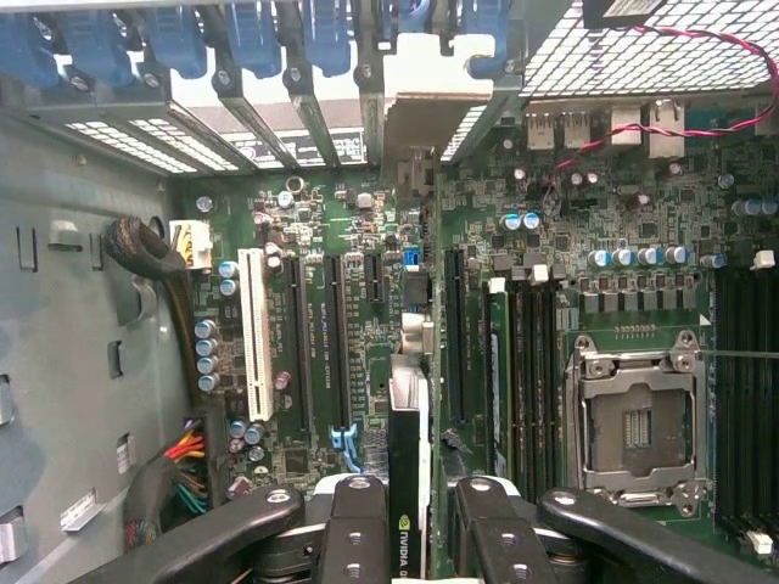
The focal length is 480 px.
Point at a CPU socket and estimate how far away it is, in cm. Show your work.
Location: (637, 404)
Edge pixels: (634, 353), (639, 505)
Apparent size = √((639 - 634)² + (505 - 353)²) = 152 px
True size ≈ 8.2 cm
Depth = focal length · true size / apparent size = 480 · 8.2 / 152 = 25.9 cm
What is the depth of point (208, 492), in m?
0.229
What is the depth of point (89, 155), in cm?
17.7
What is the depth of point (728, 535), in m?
0.259
